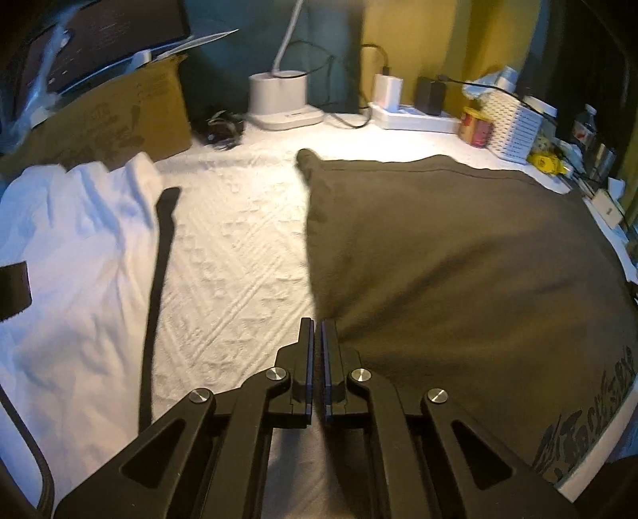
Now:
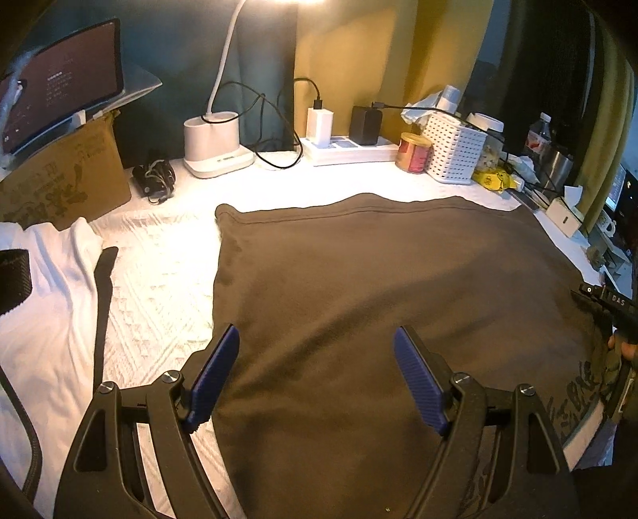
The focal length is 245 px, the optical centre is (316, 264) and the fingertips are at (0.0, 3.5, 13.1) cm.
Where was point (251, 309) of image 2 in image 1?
[350, 248]
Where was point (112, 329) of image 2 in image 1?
[174, 270]
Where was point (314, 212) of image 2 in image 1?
[395, 166]
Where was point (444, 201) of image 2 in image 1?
[509, 172]
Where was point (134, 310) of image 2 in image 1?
[205, 248]
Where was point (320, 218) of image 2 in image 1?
[402, 172]
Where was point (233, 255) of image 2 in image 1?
[324, 195]
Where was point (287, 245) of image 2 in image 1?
[378, 190]
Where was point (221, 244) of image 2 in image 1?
[309, 185]
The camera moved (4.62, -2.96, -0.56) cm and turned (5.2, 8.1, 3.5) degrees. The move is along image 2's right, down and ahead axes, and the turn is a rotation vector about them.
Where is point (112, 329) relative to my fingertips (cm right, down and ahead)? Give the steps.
Match in image 1: (174, 270)
Lens distortion: too large to triangulate
Estimated depth ≈ 14.2 cm
Right of the camera ≈ -16.6 cm
Down from the camera ≈ 5.3 cm
Offset = (right, down, depth) − fingertips = (-16.6, 5.3, 14.2) − (0.0, 3.5, 13.1) = (-16.6, 1.8, 1.1) cm
Would the fingertips close on that exact spot? no
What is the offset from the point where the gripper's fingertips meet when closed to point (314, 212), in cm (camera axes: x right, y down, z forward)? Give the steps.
Match in image 1: (395, 166)
Lens distortion: too large to triangulate
Estimated depth ≈ 25.5 cm
Right of the camera = (x − centre x) × depth / focal length = (314 − 316) × 25.5 / 245 = -0.2 cm
Down from the camera = (y − centre y) × depth / focal length = (212 − 264) × 25.5 / 245 = -5.4 cm
Offset = (right, down, depth) − fingertips = (-0.2, -5.4, 25.5) − (0.0, 3.5, 13.1) = (-0.2, -8.9, 12.4) cm
Would the fingertips close on that exact spot? no
